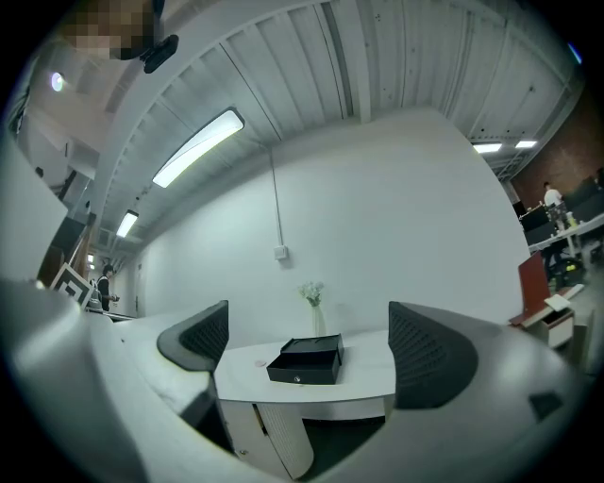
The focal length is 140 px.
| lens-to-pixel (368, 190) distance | 84.0 centimeters |
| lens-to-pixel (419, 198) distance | 71.5 centimeters |
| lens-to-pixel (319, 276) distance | 81.6 centimeters |
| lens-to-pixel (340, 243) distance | 82.2 centimeters |
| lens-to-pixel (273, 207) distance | 106.2 centimeters |
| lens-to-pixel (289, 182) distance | 107.0 centimeters |
